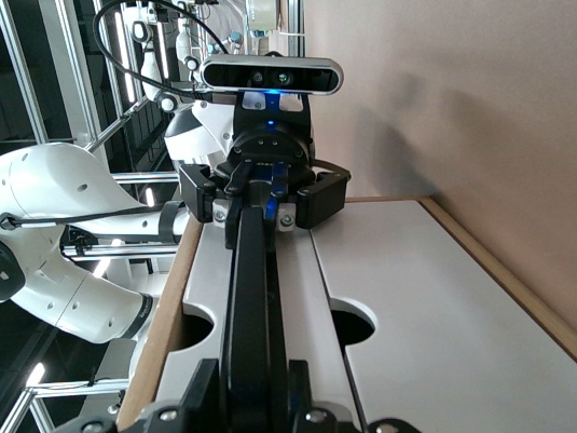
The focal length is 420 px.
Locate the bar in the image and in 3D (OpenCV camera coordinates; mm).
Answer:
[251,286], at (-16, 30, 179)

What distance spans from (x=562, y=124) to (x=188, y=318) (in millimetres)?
213

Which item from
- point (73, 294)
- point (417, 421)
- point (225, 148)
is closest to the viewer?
point (417, 421)

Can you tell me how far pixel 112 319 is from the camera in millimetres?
629

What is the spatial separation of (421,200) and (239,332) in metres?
0.242

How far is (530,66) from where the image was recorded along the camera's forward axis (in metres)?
0.227

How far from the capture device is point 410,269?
24.5 cm

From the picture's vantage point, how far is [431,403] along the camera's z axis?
0.154 metres

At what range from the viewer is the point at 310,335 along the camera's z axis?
0.192 metres

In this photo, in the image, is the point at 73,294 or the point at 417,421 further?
the point at 73,294

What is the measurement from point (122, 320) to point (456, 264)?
54.9 cm

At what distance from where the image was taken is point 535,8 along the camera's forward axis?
0.222 metres

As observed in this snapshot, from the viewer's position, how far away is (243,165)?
0.975 ft

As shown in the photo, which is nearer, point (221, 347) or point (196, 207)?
point (221, 347)

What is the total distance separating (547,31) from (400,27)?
0.770 ft

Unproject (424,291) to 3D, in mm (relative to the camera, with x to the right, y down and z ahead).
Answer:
(73, 40, 224)

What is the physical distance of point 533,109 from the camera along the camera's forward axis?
0.225 m

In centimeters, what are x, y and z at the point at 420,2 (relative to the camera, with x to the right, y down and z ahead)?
(11.6, -18.8, 37.4)
